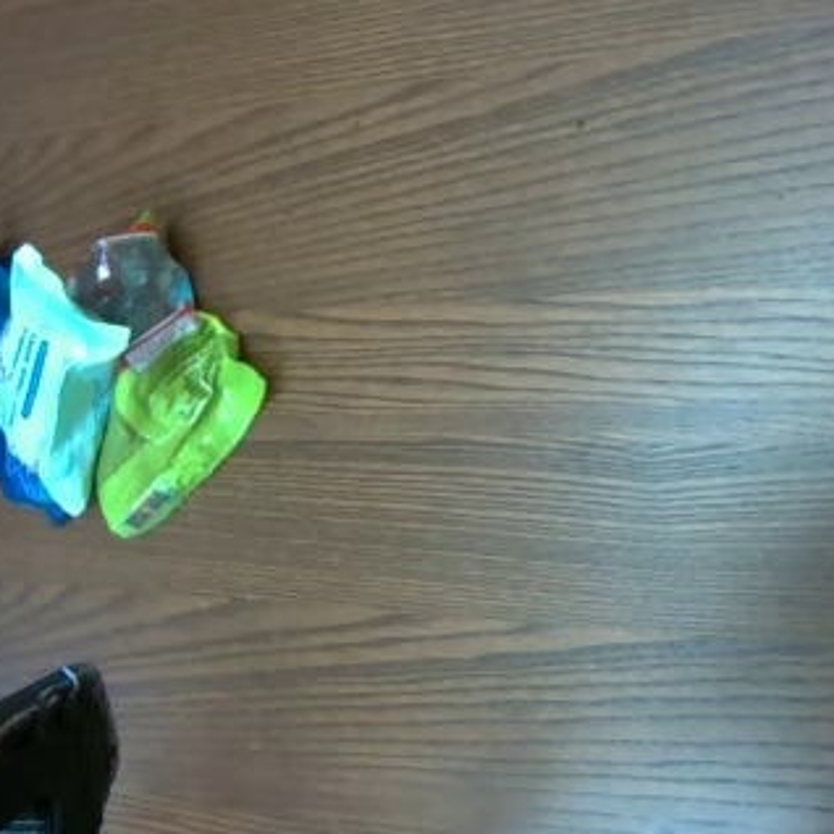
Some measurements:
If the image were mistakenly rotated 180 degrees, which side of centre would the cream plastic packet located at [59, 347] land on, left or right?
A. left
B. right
B
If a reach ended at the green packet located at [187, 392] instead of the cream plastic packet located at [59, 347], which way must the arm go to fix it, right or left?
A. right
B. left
B
